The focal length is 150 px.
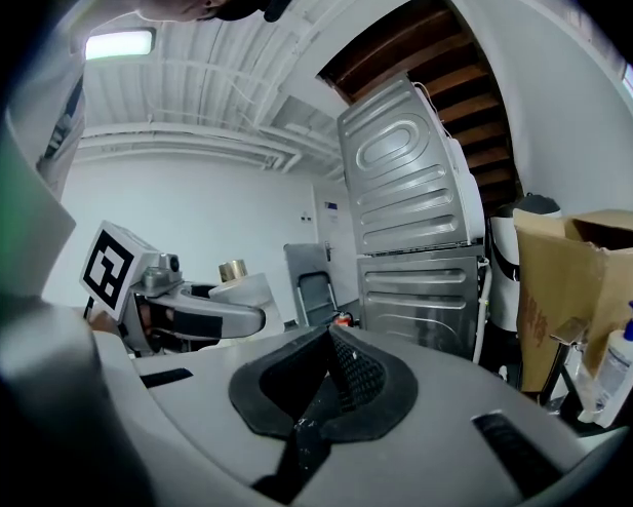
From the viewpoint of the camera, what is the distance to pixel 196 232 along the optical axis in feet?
4.730

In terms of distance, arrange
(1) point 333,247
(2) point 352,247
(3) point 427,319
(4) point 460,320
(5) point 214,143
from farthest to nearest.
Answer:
(2) point 352,247 → (1) point 333,247 → (5) point 214,143 → (3) point 427,319 → (4) point 460,320

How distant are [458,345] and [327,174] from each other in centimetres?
277.3

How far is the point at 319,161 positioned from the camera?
2.332 meters

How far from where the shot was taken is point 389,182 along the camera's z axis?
55.0cm

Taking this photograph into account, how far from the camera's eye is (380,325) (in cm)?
63.0

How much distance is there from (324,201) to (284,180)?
0.750 metres

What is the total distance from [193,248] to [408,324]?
1914 millimetres

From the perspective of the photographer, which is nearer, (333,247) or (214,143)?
(214,143)

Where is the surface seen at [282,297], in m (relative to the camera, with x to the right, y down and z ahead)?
(-0.432, 0.554, 1.916)

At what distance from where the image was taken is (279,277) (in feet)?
6.339

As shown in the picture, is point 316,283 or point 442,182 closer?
point 442,182

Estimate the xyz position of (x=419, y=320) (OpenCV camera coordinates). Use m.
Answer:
(0.384, 0.258, 0.489)

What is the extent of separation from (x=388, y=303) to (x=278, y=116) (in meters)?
2.141

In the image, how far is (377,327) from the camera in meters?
0.643

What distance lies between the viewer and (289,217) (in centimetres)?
212.2

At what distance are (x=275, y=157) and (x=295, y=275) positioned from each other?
1576 millimetres

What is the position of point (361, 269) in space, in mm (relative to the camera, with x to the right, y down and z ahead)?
(211, 75, 702)

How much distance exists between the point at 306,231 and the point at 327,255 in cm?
51.0

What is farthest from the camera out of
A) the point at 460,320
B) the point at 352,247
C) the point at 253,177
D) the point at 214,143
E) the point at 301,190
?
the point at 352,247

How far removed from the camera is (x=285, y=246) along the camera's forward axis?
73.12 inches

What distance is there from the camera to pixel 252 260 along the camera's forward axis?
1.770 metres

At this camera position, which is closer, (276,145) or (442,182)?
(442,182)
